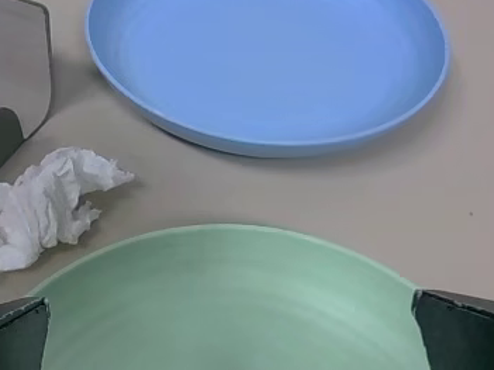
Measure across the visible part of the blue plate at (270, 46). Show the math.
True size ~ 18.4 cm
Edges: (88, 36), (448, 56)
Size in the image = sqrt((448 - 88)**2 + (56 - 36)**2) = 361 px
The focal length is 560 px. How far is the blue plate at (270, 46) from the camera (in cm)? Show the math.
Distance from the camera = focal length * true size / size in the image = 560 * 18.4 / 361 = 28.5 cm
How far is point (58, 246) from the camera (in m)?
0.233
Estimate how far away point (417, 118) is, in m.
0.275
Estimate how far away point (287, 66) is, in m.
0.297
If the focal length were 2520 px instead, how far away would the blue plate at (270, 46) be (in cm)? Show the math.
Distance from the camera = focal length * true size / size in the image = 2520 * 18.4 / 361 = 128.4 cm
